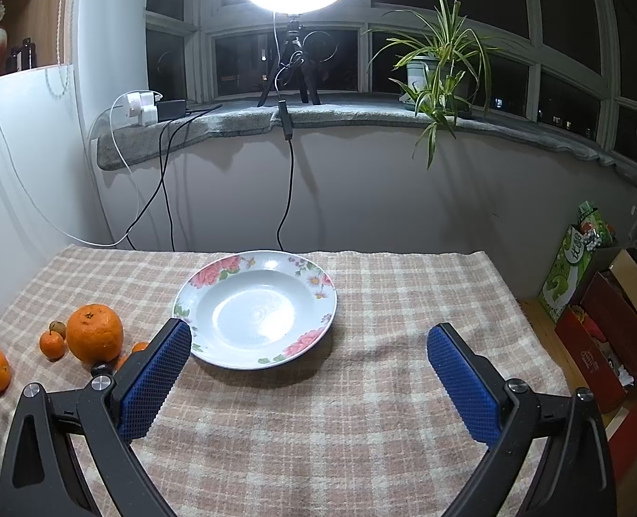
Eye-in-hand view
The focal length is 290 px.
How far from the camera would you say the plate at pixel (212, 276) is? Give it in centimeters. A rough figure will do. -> 34 centimeters
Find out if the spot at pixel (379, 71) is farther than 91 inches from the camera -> no
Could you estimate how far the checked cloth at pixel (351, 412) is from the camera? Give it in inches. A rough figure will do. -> 9 inches
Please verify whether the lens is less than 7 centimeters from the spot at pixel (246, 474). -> no
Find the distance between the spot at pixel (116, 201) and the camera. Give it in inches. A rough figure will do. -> 22 inches
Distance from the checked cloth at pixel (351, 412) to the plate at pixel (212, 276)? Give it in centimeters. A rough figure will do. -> 23 centimeters
